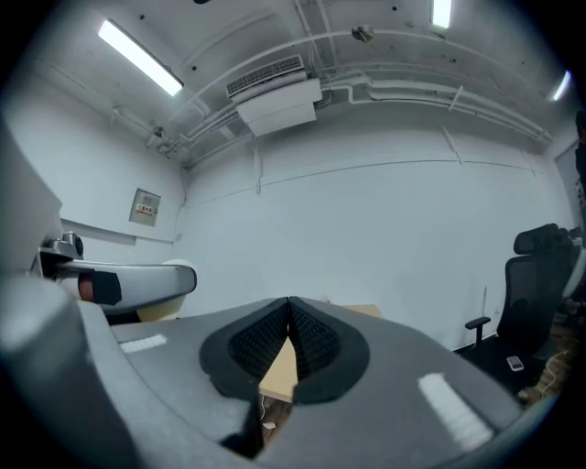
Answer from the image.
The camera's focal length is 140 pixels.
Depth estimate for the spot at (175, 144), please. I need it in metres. About 1.639 m from the camera.
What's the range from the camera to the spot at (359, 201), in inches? Maybe 50.0 in.
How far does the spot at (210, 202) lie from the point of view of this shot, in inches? Its depth is about 77.6 in.
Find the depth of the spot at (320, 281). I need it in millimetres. Maybe 1252 mm.
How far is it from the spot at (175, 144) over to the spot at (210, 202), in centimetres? About 120.2 cm, straight-line.
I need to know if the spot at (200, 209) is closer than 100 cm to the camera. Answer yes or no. no
